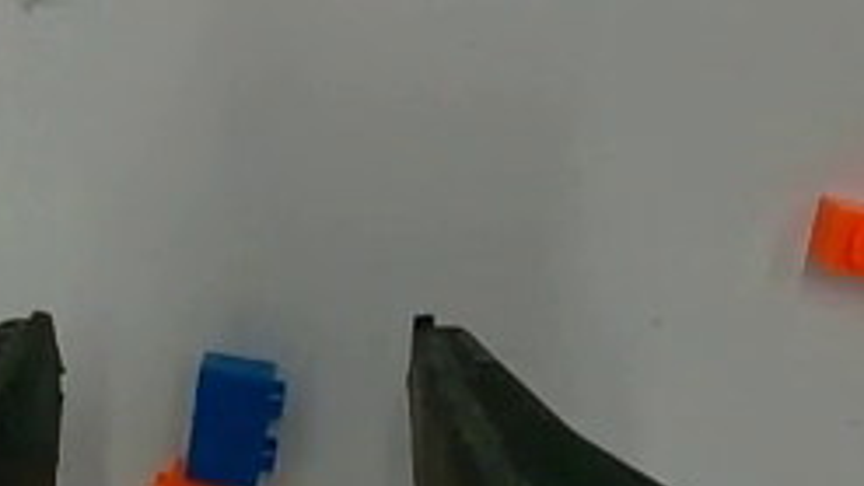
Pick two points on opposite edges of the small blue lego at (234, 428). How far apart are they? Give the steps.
True size ≈ 1.7 cm
Opposite edges: (225, 484), (246, 357)
Size in the image = √((246 - 225)² + (484 - 357)²) = 129 px
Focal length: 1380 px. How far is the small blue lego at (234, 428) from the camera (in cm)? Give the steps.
Depth = focal length · true size / size in the image = 1380 · 1.7 / 129 = 18.2 cm
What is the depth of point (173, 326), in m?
0.185
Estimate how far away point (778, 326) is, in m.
0.179
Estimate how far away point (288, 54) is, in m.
0.177
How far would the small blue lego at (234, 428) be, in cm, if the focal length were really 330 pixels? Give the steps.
Depth = focal length · true size / size in the image = 330 · 1.7 / 129 = 4.3 cm
